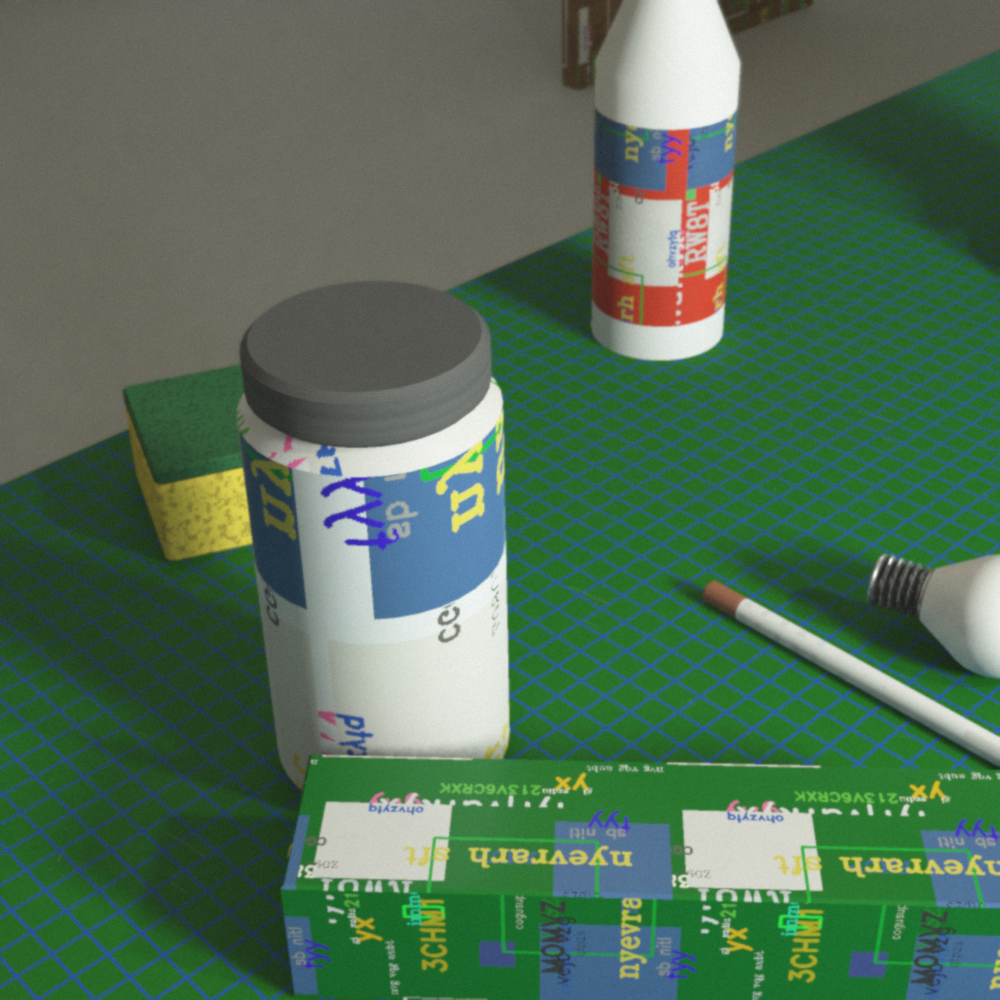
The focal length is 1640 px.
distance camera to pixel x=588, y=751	469 millimeters
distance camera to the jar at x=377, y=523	387 millimeters
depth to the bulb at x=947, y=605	482 millimeters
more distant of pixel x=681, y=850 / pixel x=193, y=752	pixel x=193, y=752
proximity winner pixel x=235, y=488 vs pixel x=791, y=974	pixel x=791, y=974
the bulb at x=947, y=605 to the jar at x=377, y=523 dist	188 millimeters
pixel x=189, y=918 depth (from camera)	420 millimeters
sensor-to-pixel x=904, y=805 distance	395 millimeters
